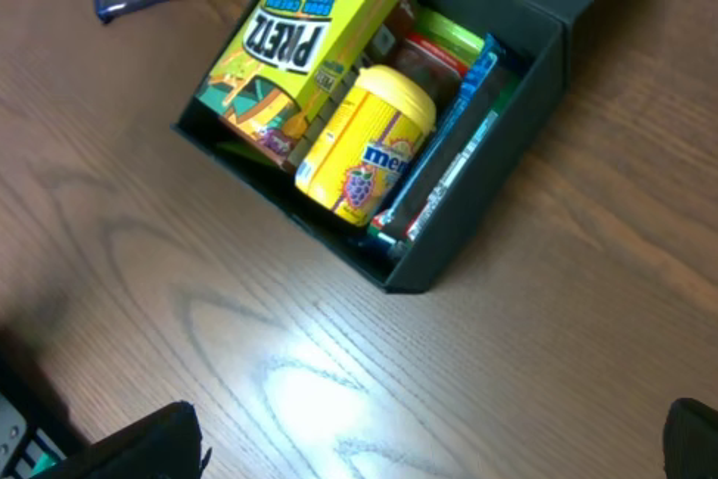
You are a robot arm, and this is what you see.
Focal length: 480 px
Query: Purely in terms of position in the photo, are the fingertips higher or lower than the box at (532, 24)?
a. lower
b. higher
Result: a
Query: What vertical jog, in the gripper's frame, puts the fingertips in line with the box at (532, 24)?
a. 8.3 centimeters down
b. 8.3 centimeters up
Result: b
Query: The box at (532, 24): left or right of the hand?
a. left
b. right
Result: b
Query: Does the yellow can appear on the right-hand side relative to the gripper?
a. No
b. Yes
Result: a
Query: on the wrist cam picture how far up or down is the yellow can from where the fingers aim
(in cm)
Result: 1.1 centimeters up.
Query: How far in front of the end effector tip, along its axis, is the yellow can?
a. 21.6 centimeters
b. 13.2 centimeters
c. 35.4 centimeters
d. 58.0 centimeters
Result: a
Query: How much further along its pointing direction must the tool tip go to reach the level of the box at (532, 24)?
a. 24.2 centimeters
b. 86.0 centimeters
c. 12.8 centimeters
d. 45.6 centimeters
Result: a
